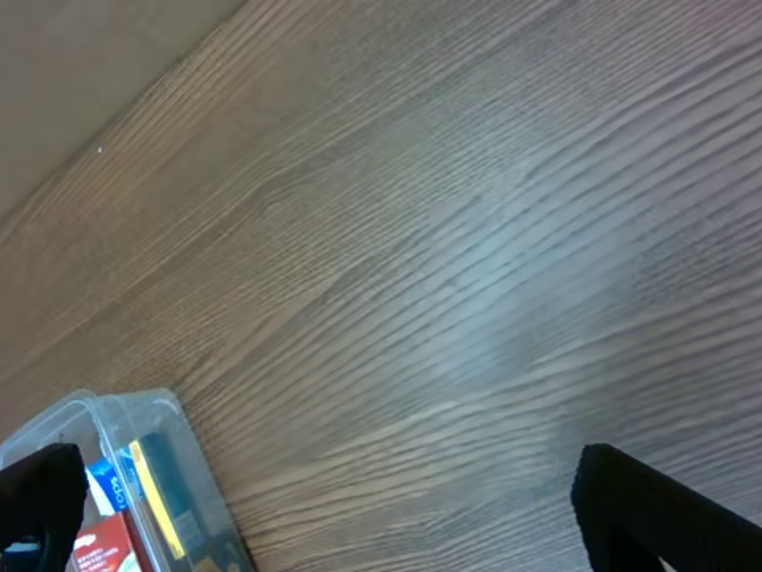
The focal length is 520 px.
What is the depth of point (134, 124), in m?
0.50
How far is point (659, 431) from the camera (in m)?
0.32
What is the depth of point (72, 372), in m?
0.53
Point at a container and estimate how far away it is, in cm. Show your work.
Pixel: (130, 426)
Endpoints: (49, 407), (240, 538)
Apparent size = sqrt((240 - 49)**2 + (538 - 407)**2) = 232 px
Actual size ~ 19.3 cm
Distance = focal length * actual size / apparent size = 520 * 19.3 / 232 = 43.3 cm
